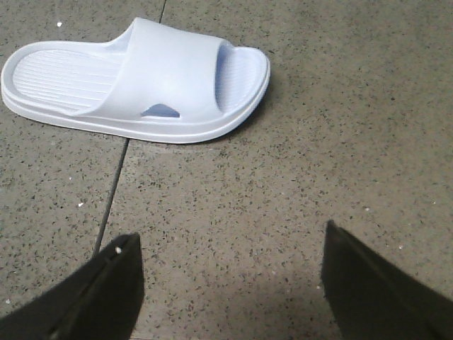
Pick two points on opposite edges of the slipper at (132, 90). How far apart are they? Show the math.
Physical span ≈ 10.0 cm
Endpoints: (125, 136), (144, 19)
Span in the image = sqrt((144 - 125)^2 + (136 - 19)^2) = 119 px
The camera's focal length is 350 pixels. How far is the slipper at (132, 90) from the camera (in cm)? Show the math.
Depth = focal length * physical span / span in the image = 350 * 10.0 / 119 = 29.4 cm
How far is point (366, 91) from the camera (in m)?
0.33
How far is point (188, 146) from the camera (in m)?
0.30
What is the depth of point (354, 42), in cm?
36.7
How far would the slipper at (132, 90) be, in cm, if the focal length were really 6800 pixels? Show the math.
Depth = focal length * physical span / span in the image = 6800 * 10.0 / 119 = 571.4 cm
